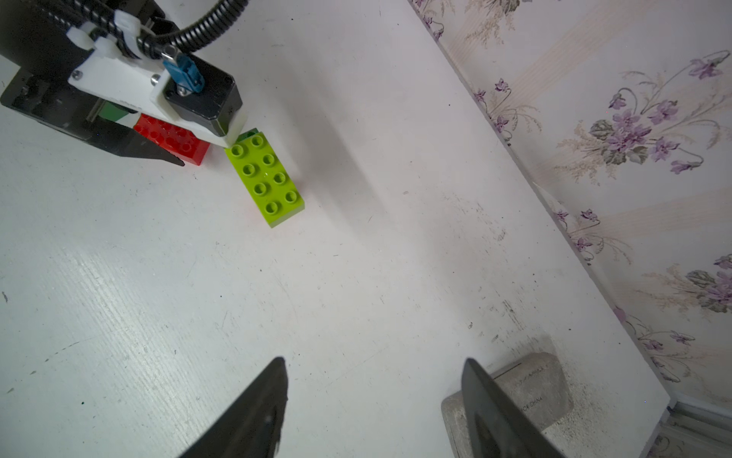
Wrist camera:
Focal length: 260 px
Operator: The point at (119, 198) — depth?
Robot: About 27.3 cm.
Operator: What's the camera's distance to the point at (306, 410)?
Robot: I'd estimate 27.9 cm.
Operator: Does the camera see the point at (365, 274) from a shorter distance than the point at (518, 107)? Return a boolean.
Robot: true
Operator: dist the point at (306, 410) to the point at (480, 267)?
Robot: Around 27.4 cm, point to point.
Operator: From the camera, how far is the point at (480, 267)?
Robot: 36.2 cm or so.
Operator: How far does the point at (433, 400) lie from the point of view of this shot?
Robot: It's about 31.4 cm away.
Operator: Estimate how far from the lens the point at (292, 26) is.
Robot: Looks like 36.0 cm.
